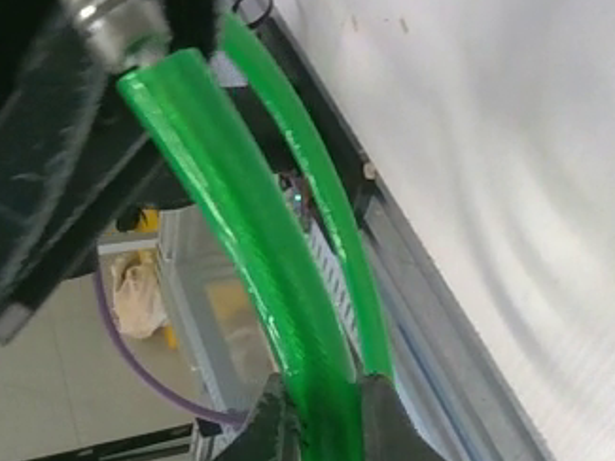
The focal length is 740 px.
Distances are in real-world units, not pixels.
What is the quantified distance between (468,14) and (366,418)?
0.284m

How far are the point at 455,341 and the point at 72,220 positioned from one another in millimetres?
257

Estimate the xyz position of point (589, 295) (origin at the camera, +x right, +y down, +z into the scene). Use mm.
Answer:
(116, 27, 296)

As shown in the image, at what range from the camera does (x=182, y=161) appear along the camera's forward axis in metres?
0.110

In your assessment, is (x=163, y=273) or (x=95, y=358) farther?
(x=95, y=358)

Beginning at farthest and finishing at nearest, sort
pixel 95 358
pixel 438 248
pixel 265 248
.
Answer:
pixel 95 358 → pixel 438 248 → pixel 265 248

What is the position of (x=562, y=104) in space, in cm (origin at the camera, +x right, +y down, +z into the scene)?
(10.4, -5.1, 30.1)

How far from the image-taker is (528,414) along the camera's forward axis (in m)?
0.339

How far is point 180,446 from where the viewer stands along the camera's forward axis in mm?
2608

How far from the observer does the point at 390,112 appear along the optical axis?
428mm

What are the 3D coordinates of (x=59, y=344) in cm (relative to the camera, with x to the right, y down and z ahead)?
(-95.0, 44.3, 284.0)

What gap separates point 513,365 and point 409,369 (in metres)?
0.105

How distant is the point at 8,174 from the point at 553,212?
0.228 m

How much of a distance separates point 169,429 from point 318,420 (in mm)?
2659

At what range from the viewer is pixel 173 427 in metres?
2.653

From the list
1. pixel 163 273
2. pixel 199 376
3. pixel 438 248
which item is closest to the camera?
pixel 438 248

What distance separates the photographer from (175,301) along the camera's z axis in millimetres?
1008

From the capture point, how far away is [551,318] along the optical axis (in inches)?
12.57

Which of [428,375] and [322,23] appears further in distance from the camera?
[322,23]

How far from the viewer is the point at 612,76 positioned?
10.91 inches

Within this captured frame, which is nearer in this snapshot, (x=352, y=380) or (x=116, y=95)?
(x=352, y=380)

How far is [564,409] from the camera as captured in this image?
31.6 centimetres

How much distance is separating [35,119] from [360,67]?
1.052ft
